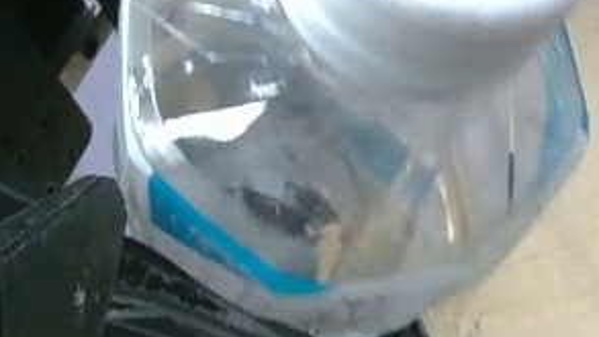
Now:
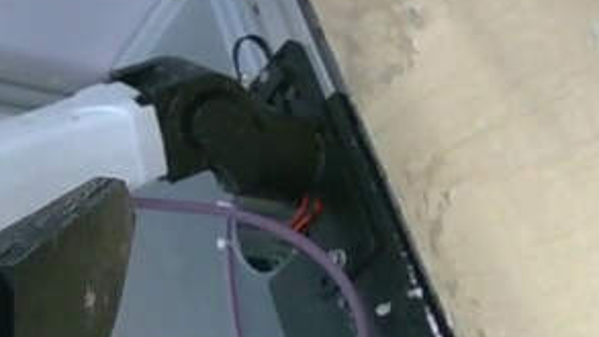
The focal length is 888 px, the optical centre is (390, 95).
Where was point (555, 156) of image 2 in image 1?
[586, 289]
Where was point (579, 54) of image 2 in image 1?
out of view
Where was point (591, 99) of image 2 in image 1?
out of view
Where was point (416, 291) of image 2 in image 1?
out of view
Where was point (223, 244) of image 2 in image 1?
out of view
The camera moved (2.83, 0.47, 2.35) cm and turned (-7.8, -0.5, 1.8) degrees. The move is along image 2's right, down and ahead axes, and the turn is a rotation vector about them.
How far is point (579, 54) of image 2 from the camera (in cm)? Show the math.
Match in image 1: out of view, so can't triangulate
Depth ≈ 50.3 cm
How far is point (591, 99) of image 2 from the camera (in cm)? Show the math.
Match in image 1: out of view, so can't triangulate
Depth ≈ 49.3 cm
